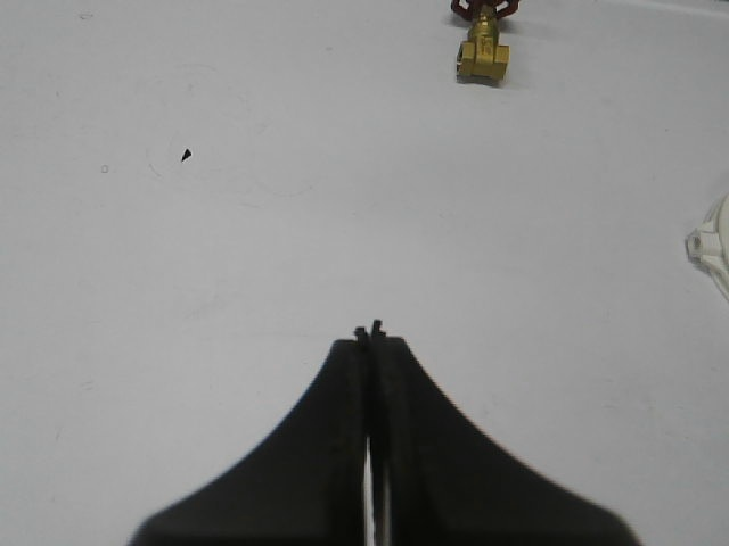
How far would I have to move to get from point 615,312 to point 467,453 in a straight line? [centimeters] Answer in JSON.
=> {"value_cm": 30.1}
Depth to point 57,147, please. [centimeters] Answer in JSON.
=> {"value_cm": 36.7}
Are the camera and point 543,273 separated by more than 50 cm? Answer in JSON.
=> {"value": false}
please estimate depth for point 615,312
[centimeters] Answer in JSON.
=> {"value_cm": 34.3}
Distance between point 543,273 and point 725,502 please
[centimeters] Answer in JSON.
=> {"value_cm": 15.2}
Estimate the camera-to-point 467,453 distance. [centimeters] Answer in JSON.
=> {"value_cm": 7.6}
